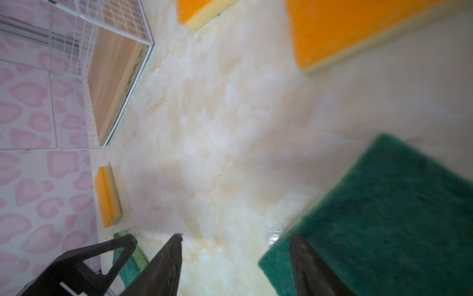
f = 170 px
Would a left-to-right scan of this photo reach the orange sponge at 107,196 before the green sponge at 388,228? yes
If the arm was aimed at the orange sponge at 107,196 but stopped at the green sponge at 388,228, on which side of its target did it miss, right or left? right
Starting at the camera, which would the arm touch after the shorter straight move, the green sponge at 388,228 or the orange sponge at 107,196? the green sponge
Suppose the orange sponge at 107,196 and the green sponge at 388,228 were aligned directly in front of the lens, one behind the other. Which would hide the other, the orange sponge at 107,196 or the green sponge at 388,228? the green sponge
